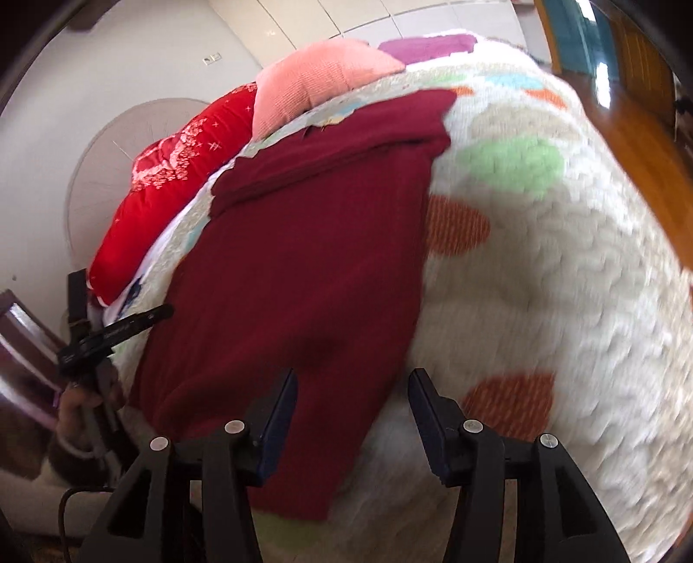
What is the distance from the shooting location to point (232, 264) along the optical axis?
0.267m

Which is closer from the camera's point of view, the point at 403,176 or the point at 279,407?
the point at 279,407

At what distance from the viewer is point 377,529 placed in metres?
0.098

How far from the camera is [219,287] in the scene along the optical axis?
0.258 m

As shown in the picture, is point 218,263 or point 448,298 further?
point 218,263

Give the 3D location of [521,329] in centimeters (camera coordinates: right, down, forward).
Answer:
(8.7, 1.1, 11.4)

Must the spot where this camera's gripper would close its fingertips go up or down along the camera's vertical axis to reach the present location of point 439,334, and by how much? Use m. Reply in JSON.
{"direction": "up", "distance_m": 0.022}

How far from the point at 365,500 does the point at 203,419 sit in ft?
0.475

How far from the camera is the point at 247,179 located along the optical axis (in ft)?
1.165

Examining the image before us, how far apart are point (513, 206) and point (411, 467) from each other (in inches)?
6.68

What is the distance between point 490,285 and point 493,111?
243 mm

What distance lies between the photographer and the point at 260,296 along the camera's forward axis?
213 mm

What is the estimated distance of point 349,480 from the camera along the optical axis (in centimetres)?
11.8

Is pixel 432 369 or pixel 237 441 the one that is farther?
pixel 432 369

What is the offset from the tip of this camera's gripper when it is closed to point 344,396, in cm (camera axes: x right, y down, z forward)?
(-0.3, 1.1, 0.8)

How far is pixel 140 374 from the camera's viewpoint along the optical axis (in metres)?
0.270

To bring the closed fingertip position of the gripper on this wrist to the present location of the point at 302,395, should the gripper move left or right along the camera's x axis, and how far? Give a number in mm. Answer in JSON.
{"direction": "left", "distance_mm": 28}

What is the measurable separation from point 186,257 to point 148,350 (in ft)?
0.496

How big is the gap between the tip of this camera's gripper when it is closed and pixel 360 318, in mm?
41

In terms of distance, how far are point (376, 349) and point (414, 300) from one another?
35 mm

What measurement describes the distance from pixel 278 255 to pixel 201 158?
66.3cm

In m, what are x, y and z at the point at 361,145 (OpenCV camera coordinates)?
(0.015, -0.169, 0.243)

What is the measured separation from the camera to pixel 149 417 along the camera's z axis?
222 mm

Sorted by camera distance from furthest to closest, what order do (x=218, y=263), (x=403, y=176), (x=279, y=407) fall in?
(x=218, y=263) > (x=403, y=176) > (x=279, y=407)

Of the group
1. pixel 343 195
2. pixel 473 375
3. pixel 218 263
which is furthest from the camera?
pixel 218 263

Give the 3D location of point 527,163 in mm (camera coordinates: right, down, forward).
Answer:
(145, -116, 156)

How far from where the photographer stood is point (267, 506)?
12.3cm
